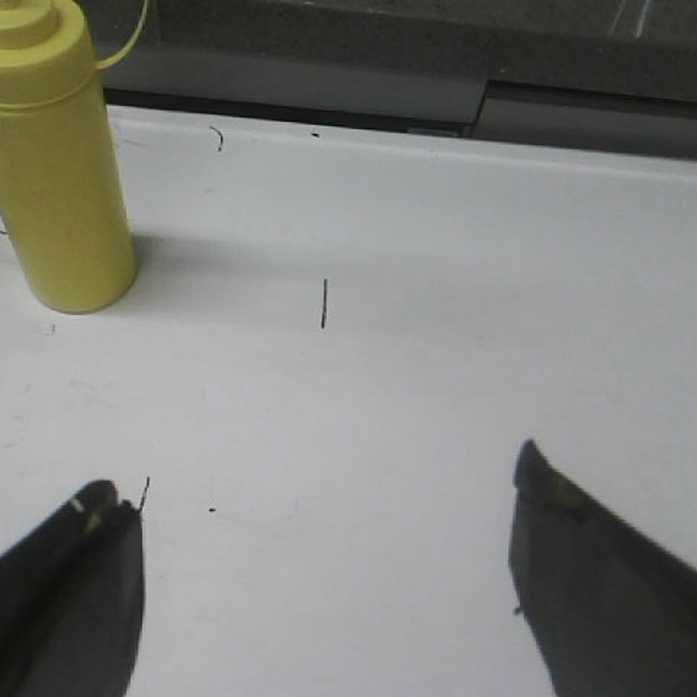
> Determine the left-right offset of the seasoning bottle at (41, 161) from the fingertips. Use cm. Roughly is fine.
left: 12 cm
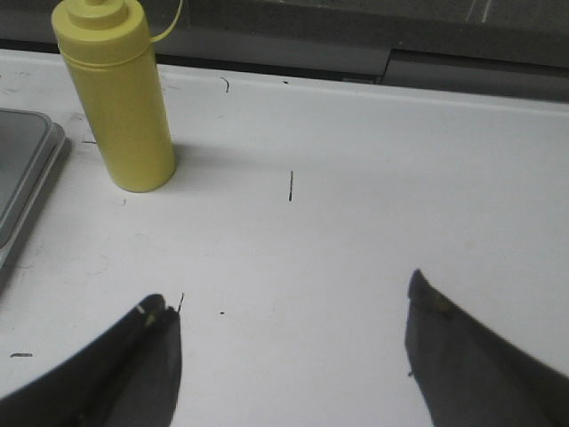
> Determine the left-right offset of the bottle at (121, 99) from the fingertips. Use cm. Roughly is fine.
left: 12 cm
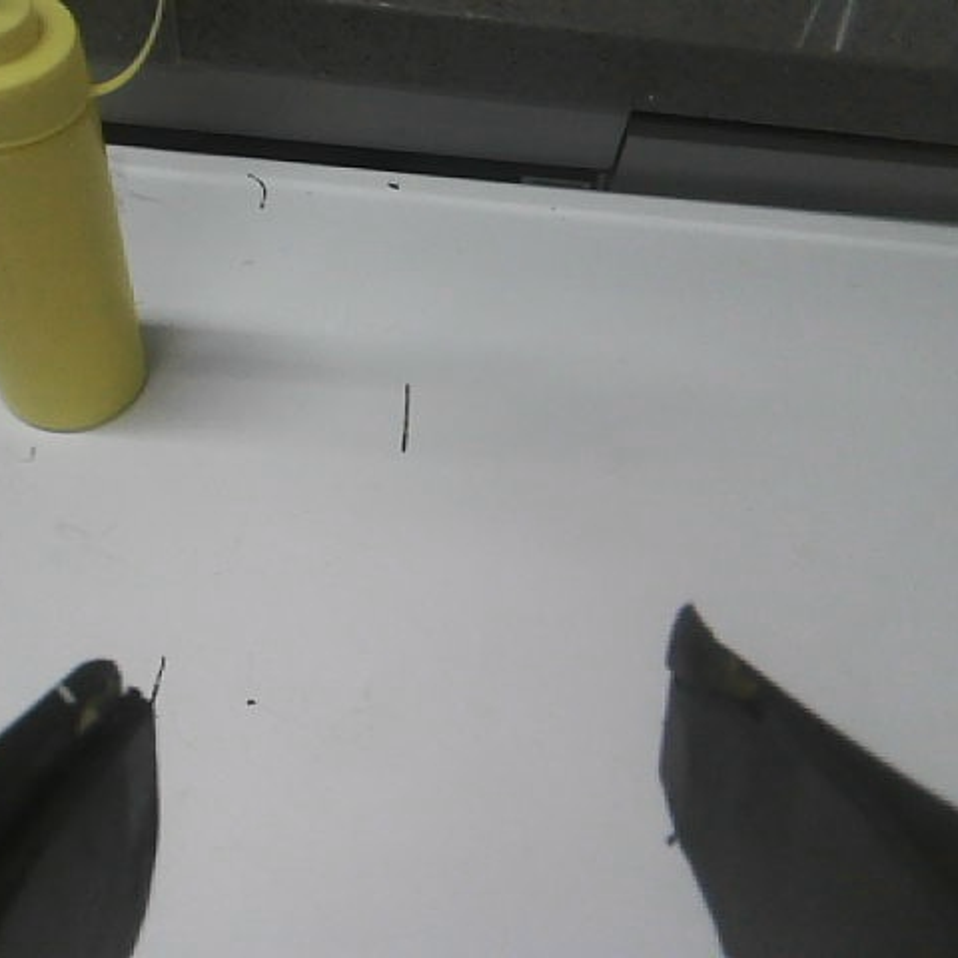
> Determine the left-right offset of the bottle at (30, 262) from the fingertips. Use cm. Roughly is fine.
left: 12 cm
